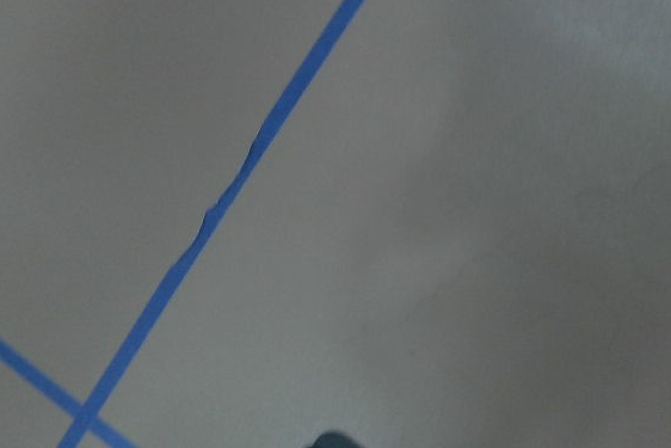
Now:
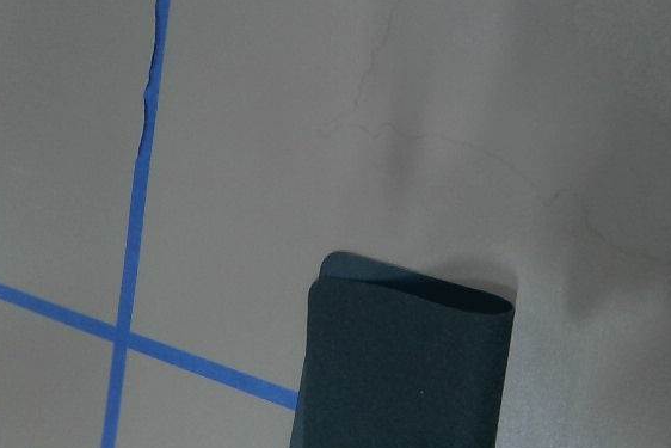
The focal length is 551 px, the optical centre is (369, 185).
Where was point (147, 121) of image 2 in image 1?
[198, 234]
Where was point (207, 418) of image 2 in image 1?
out of view
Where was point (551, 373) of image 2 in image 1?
out of view
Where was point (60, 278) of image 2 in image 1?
[41, 336]
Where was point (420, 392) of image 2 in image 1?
out of view
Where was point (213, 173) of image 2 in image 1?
[244, 312]
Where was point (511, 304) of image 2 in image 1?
out of view
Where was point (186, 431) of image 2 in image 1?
out of view
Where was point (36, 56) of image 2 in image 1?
[105, 119]
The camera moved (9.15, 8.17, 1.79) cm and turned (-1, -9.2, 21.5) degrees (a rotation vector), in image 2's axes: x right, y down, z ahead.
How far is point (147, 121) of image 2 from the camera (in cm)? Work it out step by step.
In image 1: (198, 234)
Lens distortion: small
Corrected for the turn = (198, 234) rotated by (1, 9.2, -21.5) degrees = (316, 264)
Parallax in x = 316 - 147 = 169 px
Pixels from centre = 316 - 369 = -53 px
Depth = (focal length * move right - pixels from centre * move ahead) / parallax = (551 * 9.15 - (-53) * 1.79) / 169 = (5041.65 - (-94.87)) / 169 = 5136.52 / 169 = 30.4 cm
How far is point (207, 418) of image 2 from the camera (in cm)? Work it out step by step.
In image 1: out of view, so can't triangulate
Estimated depth ~ 30.3 cm
